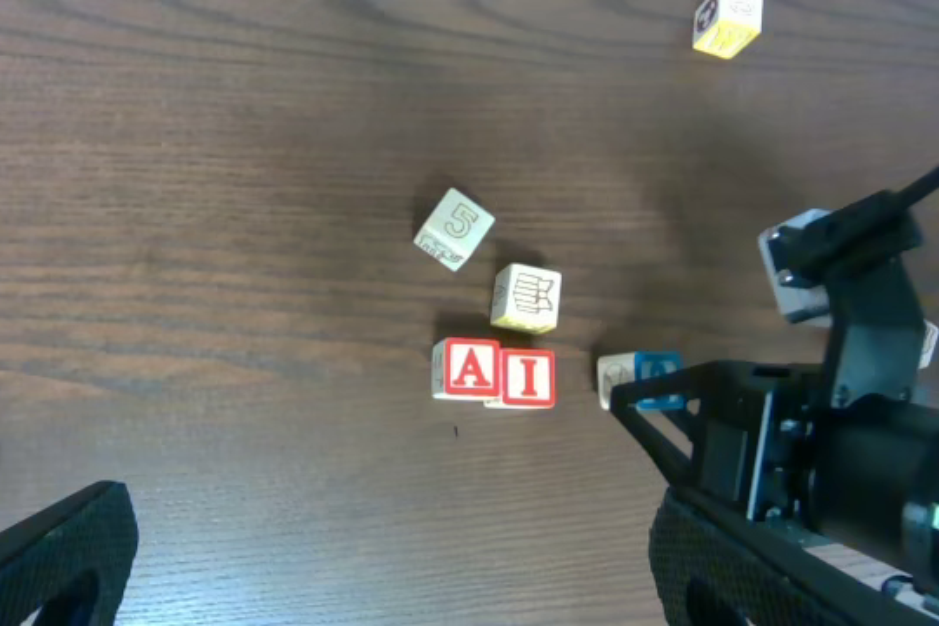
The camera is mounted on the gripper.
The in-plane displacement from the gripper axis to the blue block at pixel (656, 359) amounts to 143mm right and 82mm down.
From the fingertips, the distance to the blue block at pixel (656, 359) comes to 251mm.
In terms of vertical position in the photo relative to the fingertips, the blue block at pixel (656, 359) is further up.
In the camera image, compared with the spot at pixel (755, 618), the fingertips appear higher.
